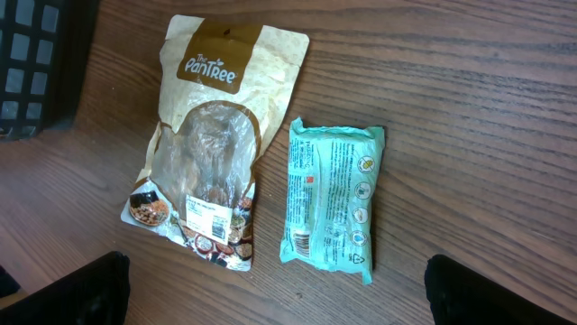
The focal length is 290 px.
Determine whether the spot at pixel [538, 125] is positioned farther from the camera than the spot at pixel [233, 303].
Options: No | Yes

No

